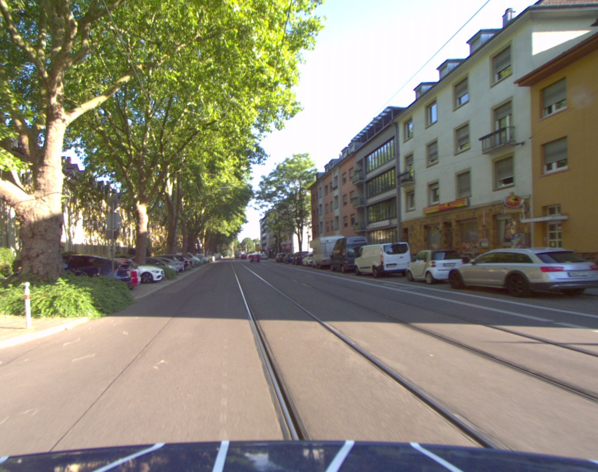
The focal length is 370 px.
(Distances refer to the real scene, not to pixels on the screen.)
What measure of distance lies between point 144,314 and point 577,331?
9643 mm

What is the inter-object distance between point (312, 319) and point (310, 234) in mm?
64713

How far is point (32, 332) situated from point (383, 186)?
3764cm

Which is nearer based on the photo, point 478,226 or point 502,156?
point 502,156

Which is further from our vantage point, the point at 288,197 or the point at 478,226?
the point at 288,197

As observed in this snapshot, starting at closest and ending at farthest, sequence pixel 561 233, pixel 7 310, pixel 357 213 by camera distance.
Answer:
pixel 7 310
pixel 561 233
pixel 357 213

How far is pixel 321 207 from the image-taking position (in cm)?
6428

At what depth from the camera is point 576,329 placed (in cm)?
832

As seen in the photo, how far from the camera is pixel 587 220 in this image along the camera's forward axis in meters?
19.2

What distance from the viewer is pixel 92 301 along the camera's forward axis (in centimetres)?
880

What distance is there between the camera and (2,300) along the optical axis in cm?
825

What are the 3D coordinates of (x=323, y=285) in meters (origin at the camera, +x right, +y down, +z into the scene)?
(0.97, 2.33, 17.76)

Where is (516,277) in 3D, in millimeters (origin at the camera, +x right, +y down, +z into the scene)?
(6403, 1319, 12785)

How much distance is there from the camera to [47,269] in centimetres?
1003

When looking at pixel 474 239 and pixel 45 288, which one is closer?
pixel 45 288

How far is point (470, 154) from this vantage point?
2695cm

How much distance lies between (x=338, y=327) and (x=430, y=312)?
3.12 meters

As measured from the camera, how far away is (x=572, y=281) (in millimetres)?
11894

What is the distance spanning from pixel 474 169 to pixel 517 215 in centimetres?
477

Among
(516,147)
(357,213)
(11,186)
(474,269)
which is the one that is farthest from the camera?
(357,213)

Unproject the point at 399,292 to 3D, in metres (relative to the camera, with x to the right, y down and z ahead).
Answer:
(3.58, 2.16, 14.80)

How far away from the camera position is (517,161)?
75.9 ft

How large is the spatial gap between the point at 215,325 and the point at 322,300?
4.96 m
